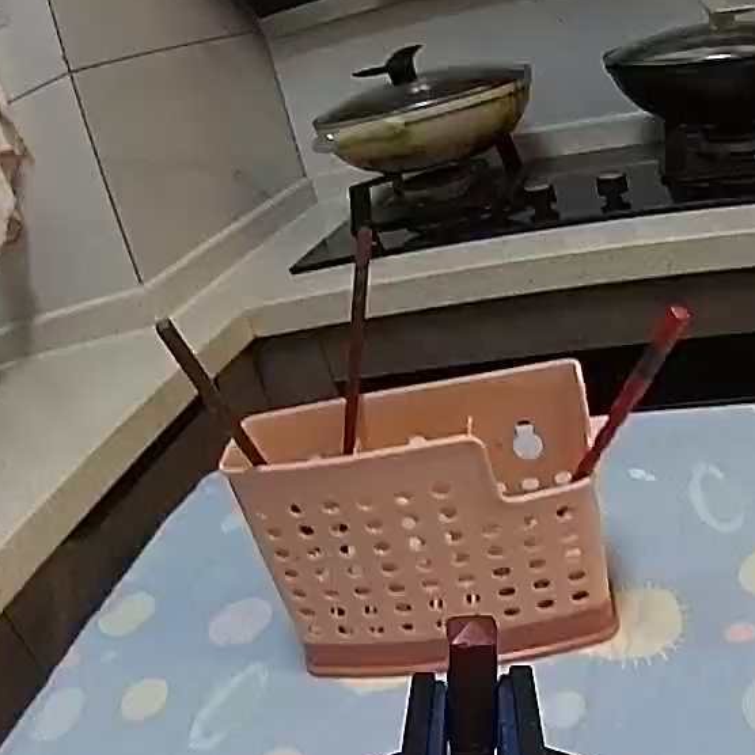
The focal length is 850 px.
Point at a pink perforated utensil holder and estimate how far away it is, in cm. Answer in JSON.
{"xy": [458, 507], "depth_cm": 41.2}
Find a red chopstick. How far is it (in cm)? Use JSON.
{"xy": [676, 317], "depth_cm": 32.8}
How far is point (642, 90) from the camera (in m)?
1.002
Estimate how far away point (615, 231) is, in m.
0.899
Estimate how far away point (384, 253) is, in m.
1.027
